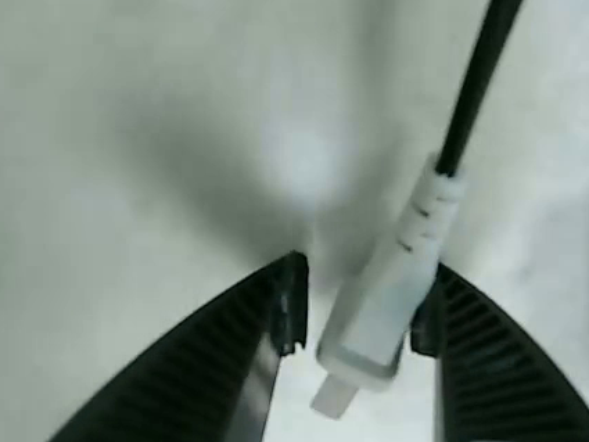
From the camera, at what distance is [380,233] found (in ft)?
0.374

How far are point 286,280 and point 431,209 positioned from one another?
31mm

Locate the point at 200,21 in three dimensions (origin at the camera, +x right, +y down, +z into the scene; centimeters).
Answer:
(-1.5, -3.1, 9.7)

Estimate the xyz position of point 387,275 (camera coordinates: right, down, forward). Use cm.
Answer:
(1.6, 0.9, 10.5)

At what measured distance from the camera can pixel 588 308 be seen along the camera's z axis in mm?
118

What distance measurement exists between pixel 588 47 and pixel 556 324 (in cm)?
5.5

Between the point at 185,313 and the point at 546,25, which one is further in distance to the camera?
the point at 185,313

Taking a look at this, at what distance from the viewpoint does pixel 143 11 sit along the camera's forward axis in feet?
0.319

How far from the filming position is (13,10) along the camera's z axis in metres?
0.099

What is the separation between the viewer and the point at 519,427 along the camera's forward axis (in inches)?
3.30

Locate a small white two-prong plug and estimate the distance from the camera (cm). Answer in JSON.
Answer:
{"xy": [377, 304], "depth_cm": 10.7}

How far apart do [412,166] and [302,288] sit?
0.030 m

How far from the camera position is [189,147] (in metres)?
0.109

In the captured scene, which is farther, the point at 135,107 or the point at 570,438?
the point at 135,107

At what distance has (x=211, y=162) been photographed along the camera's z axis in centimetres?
11.0

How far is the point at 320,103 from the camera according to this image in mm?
102

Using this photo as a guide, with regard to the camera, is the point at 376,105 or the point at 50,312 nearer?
the point at 376,105

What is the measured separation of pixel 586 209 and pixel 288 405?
0.074 meters
